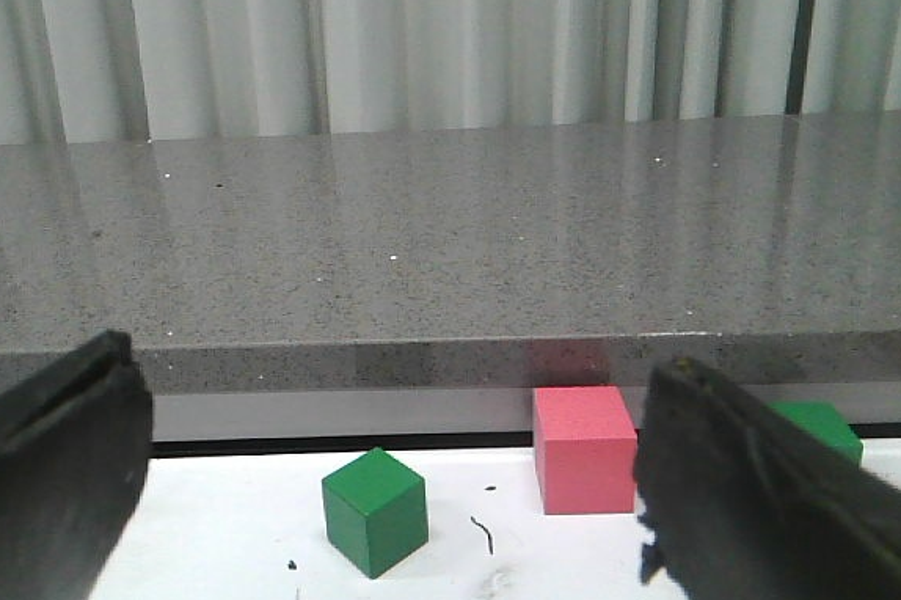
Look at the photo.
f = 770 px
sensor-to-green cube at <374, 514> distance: 0.46 metres
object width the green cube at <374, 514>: 0.08 metres
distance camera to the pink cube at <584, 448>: 0.50 metres
